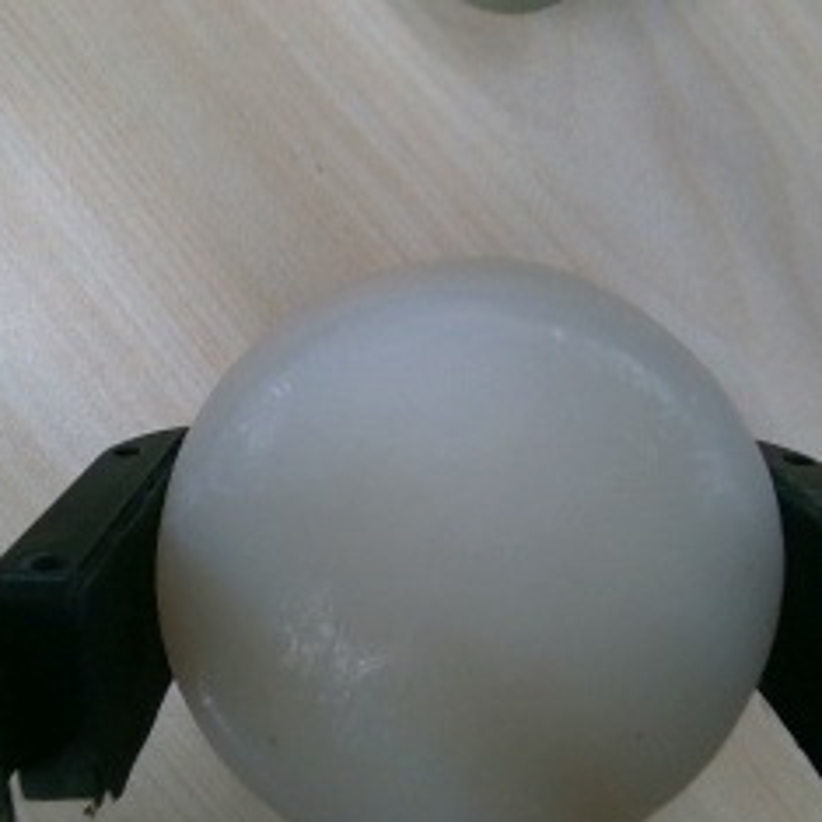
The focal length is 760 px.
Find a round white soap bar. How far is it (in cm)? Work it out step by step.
Location: (470, 550)
Edge pixels: (162, 550), (778, 550)
Size in pixels = 778 - 162 = 616 px
True size: about 6.3 cm
Depth = focal length * true size / size in pixels = 760 * 6.3 / 616 = 7.8 cm
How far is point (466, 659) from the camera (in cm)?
7.4
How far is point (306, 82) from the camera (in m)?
0.154
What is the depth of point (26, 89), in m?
0.155
